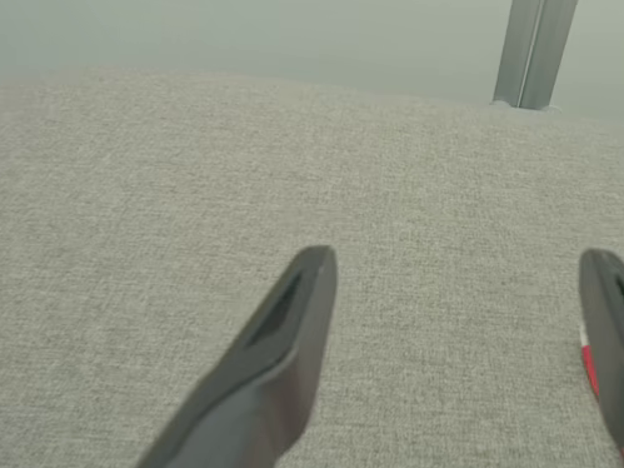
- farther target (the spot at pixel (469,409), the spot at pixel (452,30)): The spot at pixel (452,30).
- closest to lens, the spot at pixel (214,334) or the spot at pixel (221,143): The spot at pixel (214,334).
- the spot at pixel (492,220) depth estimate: 0.293 m.
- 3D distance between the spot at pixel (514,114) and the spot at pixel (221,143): 0.202 m.
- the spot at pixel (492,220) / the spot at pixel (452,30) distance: 0.468 m.
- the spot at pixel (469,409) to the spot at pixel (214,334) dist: 0.098 m.
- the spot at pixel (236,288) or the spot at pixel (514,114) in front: The spot at pixel (236,288).
